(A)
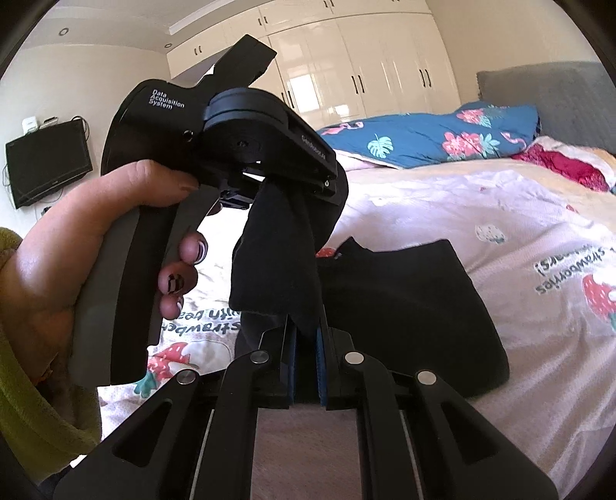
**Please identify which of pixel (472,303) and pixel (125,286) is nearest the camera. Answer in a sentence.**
Pixel (125,286) is closer to the camera.

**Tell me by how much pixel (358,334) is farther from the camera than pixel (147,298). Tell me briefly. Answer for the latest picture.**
Just about 124 mm.

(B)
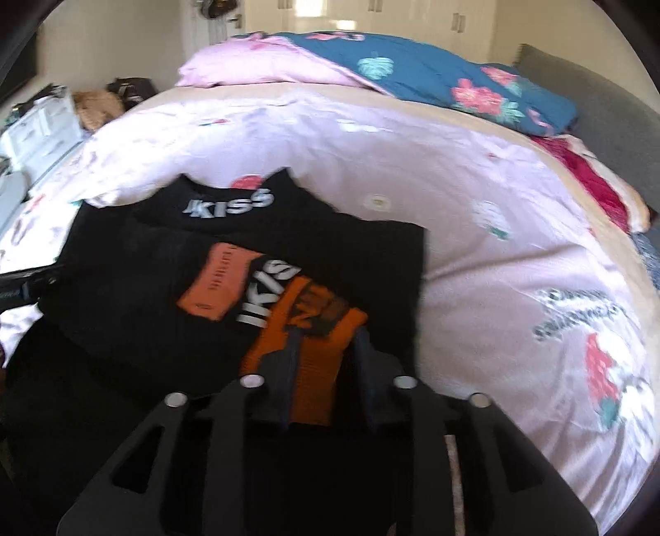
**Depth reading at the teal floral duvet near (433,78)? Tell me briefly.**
Looks like 601 mm.

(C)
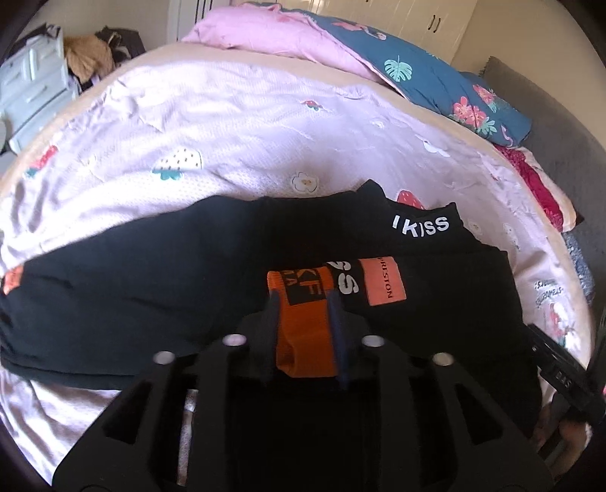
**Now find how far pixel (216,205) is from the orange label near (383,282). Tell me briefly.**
approx 164 mm

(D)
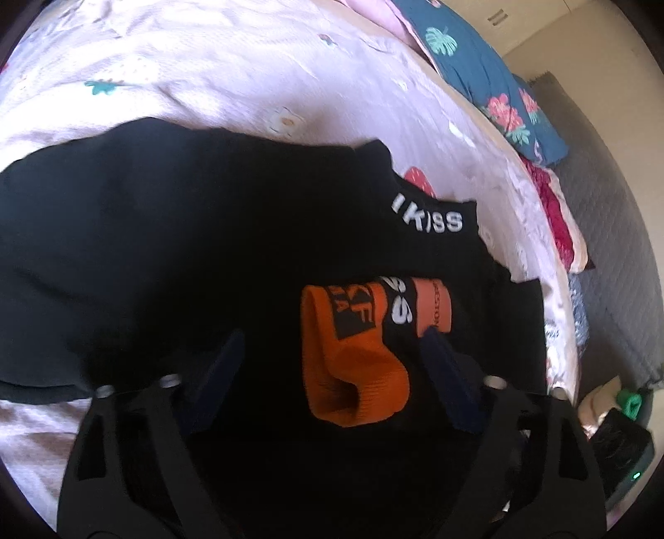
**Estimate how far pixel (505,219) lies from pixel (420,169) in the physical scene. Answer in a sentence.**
They're about 235 mm apart.

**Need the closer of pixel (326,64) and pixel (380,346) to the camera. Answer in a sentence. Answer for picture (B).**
Pixel (380,346) is nearer the lens.

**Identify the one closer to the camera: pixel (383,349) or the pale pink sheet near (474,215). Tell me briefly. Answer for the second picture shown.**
pixel (383,349)

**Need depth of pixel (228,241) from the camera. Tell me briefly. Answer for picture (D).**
Close to 120 mm.

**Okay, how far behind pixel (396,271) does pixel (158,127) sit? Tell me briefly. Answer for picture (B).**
Close to 215 mm.

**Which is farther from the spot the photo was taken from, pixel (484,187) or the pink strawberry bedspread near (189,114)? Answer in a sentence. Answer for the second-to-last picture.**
The farther one is pixel (484,187).

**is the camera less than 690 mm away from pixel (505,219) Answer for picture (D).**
Yes

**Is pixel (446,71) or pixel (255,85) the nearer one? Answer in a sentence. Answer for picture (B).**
Pixel (446,71) is the nearer one.

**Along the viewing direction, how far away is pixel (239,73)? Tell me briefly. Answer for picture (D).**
Roughly 169 mm.

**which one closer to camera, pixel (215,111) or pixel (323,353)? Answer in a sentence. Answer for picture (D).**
Pixel (323,353) is nearer.

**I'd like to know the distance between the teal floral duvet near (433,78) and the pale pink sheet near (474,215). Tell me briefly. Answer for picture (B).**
Approximately 685 mm.

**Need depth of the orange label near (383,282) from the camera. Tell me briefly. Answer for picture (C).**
Roughly 201 mm.

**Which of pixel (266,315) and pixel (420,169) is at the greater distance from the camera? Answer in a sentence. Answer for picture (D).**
I think pixel (420,169).

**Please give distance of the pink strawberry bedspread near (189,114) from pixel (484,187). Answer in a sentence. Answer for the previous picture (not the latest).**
I'd say 605 mm.

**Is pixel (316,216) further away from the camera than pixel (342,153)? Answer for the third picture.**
No

